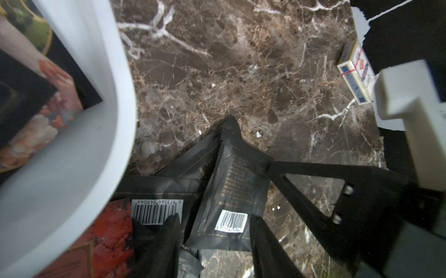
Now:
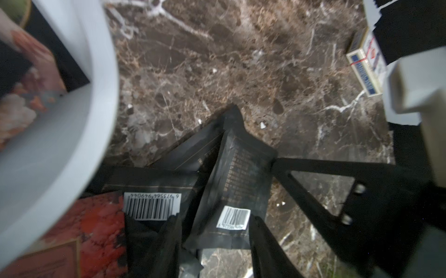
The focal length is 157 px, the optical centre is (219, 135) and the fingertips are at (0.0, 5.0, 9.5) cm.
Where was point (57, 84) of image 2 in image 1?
[75, 105]
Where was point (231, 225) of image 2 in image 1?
[228, 227]
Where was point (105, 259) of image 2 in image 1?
[115, 261]
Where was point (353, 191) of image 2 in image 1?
[343, 192]
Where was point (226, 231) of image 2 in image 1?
[224, 233]
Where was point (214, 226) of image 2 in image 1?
[212, 229]
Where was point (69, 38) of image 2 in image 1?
[85, 62]
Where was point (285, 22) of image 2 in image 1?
[278, 38]
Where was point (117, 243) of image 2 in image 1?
[126, 246]
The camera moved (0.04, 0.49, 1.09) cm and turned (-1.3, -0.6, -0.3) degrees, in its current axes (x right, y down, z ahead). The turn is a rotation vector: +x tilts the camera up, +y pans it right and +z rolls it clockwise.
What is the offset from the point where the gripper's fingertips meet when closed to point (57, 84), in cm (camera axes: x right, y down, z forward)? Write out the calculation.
In image 1: (75, 105)
Lens distortion: small
Corrected for the turn = (75, 105) rotated by (1.3, 0.6, 0.3) degrees = (78, 101)
Disparity in x = 78 - 57 = 21 px
Pixels from centre = 78 - 219 = -141 px
Depth = (focal length · move right - pixels from centre · move ahead) / disparity = (157 · 0.04 - (-141) · 1.09) / 21 = (6.28 - (-153.69)) / 21 = 159.97 / 21 = 7.6 cm
Right of the camera ≈ -7.9 cm
Down from the camera ≈ -2.3 cm
Offset = (right, down, depth) - fingertips = (-7.9, -2.3, 7.6) - (0.0, 5.0, 9.5) = (-7.9, -7.3, -1.9) cm
Between the fingers? no
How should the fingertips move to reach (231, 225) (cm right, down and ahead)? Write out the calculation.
In image 1: (228, 227)
Lens distortion: small
Corrected for the turn = (228, 227) rotated by (1.3, 0.6, 0.3) degrees = (229, 222)
Disparity in y = 222 - 225 = -3 px, too small to triangulate
Depth by eye ≈ 12.4 cm
Right of the camera ≈ 1.0 cm
Down from the camera ≈ 6.7 cm
Offset = (right, down, depth) - fingertips = (1.0, 6.7, 12.4) - (0.0, 5.0, 9.5) = (1.0, 1.7, 2.9) cm
Between the fingers? no
